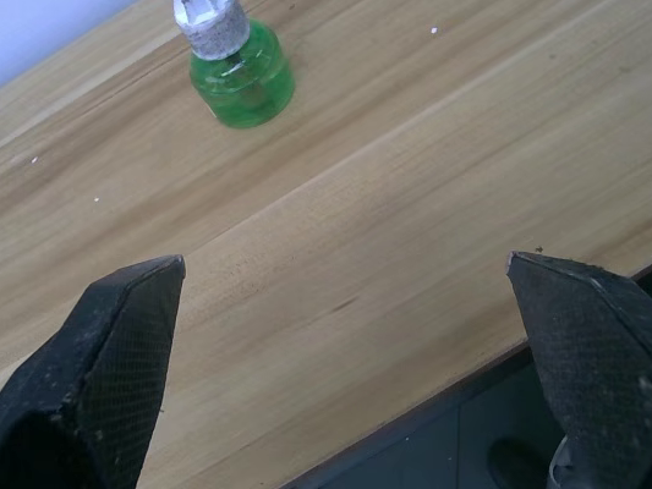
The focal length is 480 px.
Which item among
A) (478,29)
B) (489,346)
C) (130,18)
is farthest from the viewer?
(130,18)

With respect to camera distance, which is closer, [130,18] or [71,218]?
[71,218]

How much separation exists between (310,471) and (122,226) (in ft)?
0.50

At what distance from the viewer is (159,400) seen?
0.09 metres

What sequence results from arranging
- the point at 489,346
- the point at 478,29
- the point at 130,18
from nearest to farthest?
the point at 489,346
the point at 478,29
the point at 130,18

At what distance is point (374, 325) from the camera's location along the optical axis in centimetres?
19.1

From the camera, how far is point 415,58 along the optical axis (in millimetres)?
241

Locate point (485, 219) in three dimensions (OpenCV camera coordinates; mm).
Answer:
(63, -10, 196)

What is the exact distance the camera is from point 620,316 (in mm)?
70

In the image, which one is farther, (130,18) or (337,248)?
(130,18)

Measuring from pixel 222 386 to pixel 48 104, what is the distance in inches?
9.59

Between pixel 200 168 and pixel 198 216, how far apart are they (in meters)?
0.03

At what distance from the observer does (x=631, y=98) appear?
0.20 metres

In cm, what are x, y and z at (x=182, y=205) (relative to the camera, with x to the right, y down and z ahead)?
(-7.2, -1.9, 24.2)

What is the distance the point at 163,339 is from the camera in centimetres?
8.8

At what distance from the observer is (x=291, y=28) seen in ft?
0.91

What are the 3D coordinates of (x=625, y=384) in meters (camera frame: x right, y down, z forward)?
(0.041, 0.019, 0.068)

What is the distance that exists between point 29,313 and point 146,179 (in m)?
0.09

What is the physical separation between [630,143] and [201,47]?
0.18m

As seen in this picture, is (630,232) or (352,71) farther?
(352,71)

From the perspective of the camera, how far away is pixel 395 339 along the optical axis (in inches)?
7.35

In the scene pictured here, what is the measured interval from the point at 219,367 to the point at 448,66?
173 millimetres

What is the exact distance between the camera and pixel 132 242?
241 mm
